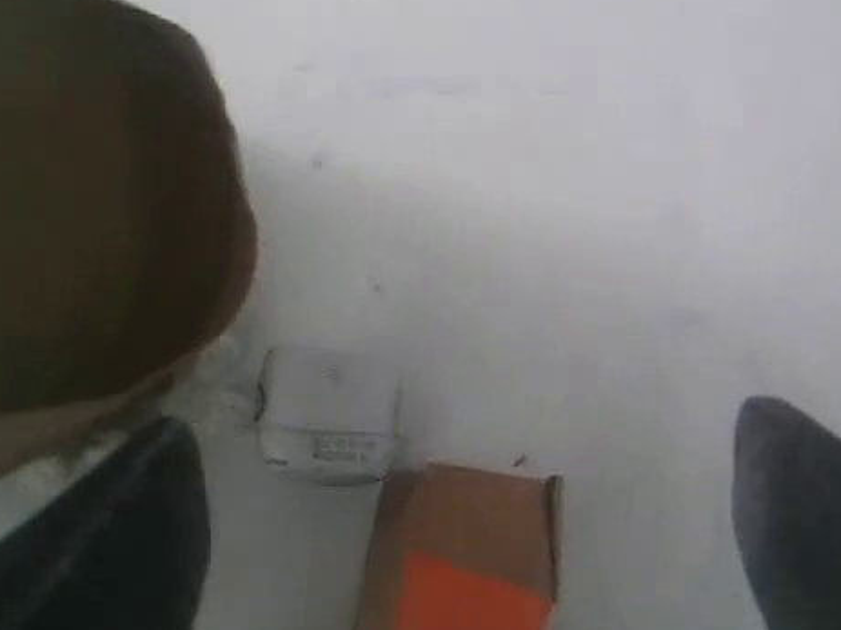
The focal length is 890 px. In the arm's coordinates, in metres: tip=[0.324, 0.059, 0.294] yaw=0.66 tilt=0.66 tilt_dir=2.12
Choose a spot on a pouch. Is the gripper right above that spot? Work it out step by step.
Pouch: at (464, 607)
Spot straight below the gripper: (382, 503)
Error right in the picture ≈ 0.020 m
Error up in the picture ≈ -0.030 m
Picture right, in the arm's axes = (cos(yaw), sin(yaw)) = (cos(0.66), sin(0.66)) = (0.790, 0.613)
Picture up, in the arm's axes = (-sin(yaw), cos(yaw)) = (-0.613, 0.790)
Move = error right · picture right + error up · picture up = 0.020 · (0.790, 0.613) + (-0.030) · (-0.613, 0.790) = (0.034, -0.011) m
Goal = tip + move = (0.324, 0.059) + (0.034, -0.011) = (0.358, 0.048) m
Distance to move = √(0.034² + (-0.011)²) = 0.036 m
Lined up (within 0.02 m)? 0.036 ≥ 0.02, so no
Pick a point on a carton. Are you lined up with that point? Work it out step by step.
Carton: at (327, 414)
Spot straight below the gripper: (382, 503)
Error right in the picture ≈ -0.024 m
Error up in the picture ≈ 0.028 m
Picture right, in the arm's axes = (cos(yaw), sin(yaw)) = (cos(0.66), sin(0.66)) = (0.790, 0.613)
Picture up, in the arm's axes = (-sin(yaw), cos(yaw)) = (-0.613, 0.790)
Move = error right · picture right + error up · picture up = -0.024 · (0.790, 0.613) + 0.028 · (-0.613, 0.790) = (-0.036, 0.007) m
Goal = tip + move = (0.324, 0.059) + (-0.036, 0.007) = (0.288, 0.066) m
Distance to move = √((-0.036)² + 0.007²) = 0.037 m
Lined up (within 0.02 m)? 0.037 ≥ 0.02, so no
